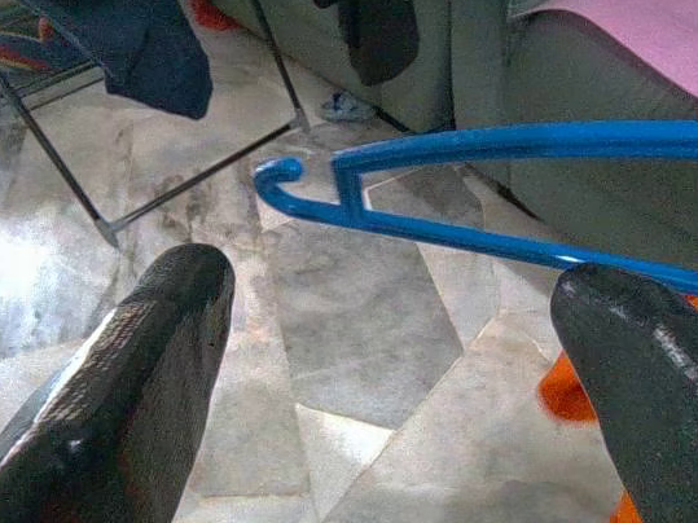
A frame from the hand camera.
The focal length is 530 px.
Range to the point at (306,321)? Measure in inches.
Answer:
37.9 in
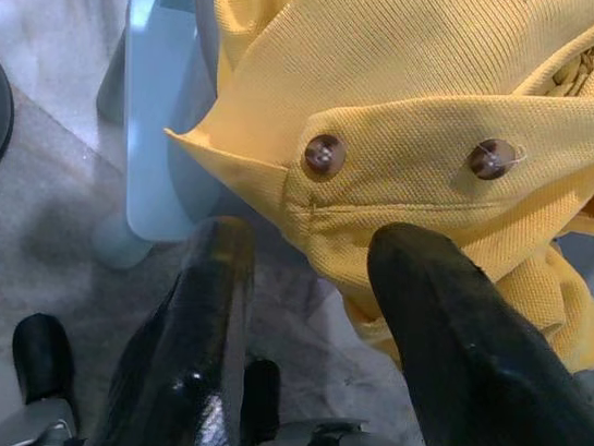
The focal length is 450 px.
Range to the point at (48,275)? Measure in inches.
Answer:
24.7 in
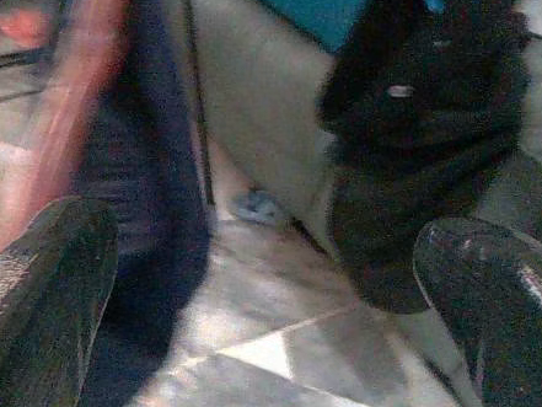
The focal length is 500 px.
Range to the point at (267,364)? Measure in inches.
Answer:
34.9 in
